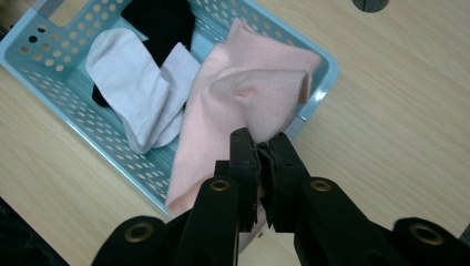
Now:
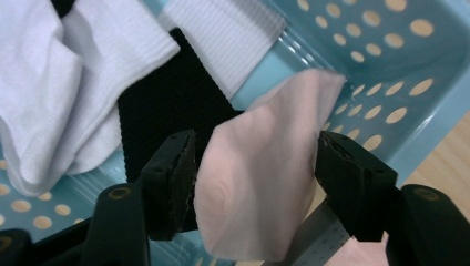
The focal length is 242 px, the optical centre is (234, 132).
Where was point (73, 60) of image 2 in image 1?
[167, 85]
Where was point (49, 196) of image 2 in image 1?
[144, 157]
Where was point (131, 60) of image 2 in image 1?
[191, 85]
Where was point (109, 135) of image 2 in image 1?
[176, 125]
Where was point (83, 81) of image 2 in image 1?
[168, 96]
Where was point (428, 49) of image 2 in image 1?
[320, 68]
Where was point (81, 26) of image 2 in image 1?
[166, 72]
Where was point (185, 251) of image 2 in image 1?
hidden
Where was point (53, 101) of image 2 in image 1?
[155, 105]
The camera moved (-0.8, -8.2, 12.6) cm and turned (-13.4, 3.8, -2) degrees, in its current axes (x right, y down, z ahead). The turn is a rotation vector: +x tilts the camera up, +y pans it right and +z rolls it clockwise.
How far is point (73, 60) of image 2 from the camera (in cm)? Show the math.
In image 1: (167, 85)
Lens distortion: small
With the camera's turn undone = (167, 85) rotated by (13.4, -3.8, 2) degrees = (146, 18)
Disparity in x = 146 - 73 = 73 px
Pixels from centre = 146 - 234 = -88 px
Depth = (focal length * move right - pixels from centre * move ahead) / disparity = (242 * (-0.8) - (-88) * 12.6) / 73 = (-193.6 - (-1108.8)) / 73 = 915.2 / 73 = 12.5 cm
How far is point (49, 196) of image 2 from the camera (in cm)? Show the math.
In image 1: (144, 157)
Lens distortion: small
With the camera's turn undone = (144, 157) rotated by (13.4, -3.8, 2) degrees = (125, 96)
Disparity in y = 96 - 196 = -100 px
Pixels from centre = 96 - 132 = -36 px
Depth = (focal length * move down - pixels from centre * move ahead) / disparity = (242 * (-8.2) - (-36) * 12.6) / (-100) = (-1984.4 - (-453.6)) / (-100) = -1530.8 / (-100) = 15.3 cm
